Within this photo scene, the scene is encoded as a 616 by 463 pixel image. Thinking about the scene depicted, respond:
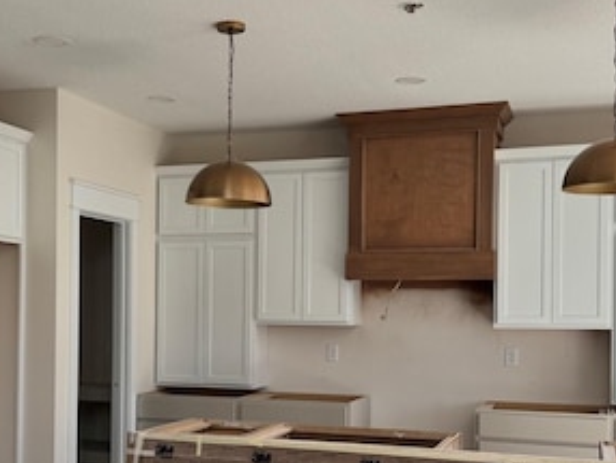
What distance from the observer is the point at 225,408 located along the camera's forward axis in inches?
242

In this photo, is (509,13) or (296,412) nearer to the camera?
(509,13)

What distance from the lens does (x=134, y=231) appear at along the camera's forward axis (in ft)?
20.8

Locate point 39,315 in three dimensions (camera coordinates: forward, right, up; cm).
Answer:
(538, -154, -48)

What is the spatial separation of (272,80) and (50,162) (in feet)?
4.43

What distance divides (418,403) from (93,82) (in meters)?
2.97

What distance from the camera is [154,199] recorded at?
667 cm

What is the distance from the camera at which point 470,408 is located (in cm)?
635

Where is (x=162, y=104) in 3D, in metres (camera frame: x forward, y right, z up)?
(5.97, -0.90, 0.78)

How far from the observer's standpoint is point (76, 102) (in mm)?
5710

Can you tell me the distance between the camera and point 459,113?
6.00 metres

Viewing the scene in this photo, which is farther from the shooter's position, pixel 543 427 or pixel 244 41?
pixel 543 427

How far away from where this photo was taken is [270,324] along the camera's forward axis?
21.7ft

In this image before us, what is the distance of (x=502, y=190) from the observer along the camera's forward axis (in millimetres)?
6033

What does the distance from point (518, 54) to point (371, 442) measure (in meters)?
2.03

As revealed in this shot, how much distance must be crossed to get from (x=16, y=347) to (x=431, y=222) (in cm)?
263

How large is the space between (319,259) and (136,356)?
4.53ft

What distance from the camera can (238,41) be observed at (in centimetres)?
464

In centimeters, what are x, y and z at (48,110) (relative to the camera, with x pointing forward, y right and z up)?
(550, -150, 69)

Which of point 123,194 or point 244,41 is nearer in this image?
point 244,41

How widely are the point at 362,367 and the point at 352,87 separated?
2028 millimetres
